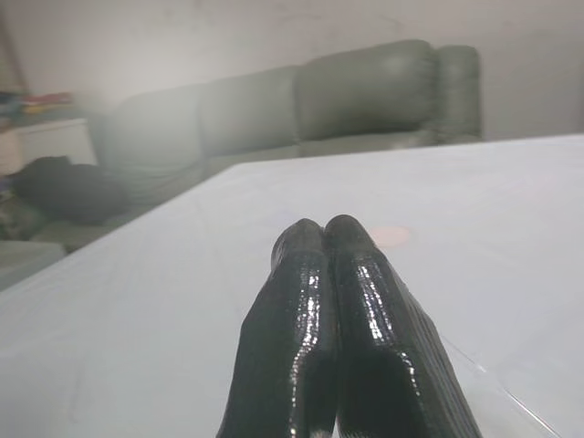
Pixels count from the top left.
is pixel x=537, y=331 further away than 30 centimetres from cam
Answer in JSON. {"value": false}
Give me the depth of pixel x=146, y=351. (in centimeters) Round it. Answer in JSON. {"value_cm": 25}
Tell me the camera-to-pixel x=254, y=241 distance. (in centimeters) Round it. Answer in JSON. {"value_cm": 40}
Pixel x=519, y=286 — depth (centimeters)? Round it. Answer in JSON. {"value_cm": 25}
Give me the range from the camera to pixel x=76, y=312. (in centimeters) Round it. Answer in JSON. {"value_cm": 32}
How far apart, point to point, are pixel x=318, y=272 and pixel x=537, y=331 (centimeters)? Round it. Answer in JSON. {"value_cm": 20}
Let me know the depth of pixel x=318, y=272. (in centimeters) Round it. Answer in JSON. {"value_cm": 7}
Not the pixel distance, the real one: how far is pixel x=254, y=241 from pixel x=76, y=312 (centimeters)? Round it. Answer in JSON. {"value_cm": 18}
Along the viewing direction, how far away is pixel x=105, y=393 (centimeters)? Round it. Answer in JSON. {"value_cm": 22}
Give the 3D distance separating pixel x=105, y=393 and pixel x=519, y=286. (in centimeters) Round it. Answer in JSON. {"value_cm": 27}
